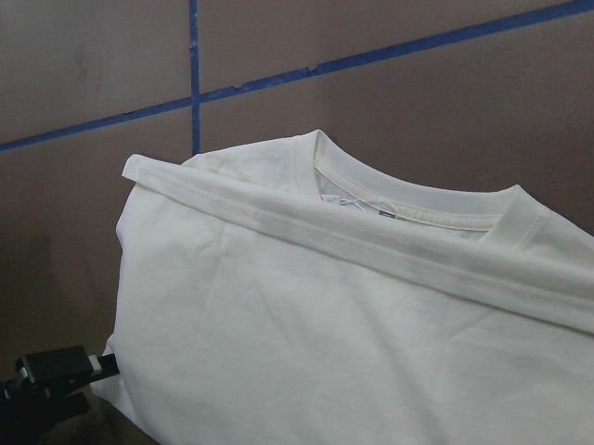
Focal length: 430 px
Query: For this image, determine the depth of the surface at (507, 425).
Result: 11.7 inches
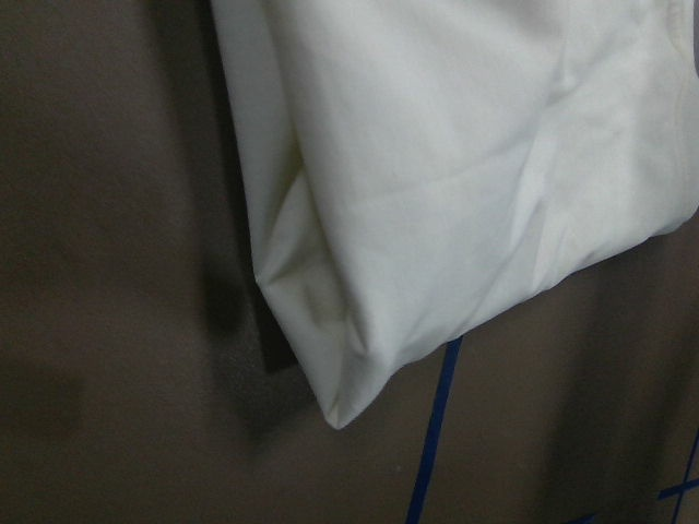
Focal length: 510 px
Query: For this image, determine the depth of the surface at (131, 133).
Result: 6.5 inches
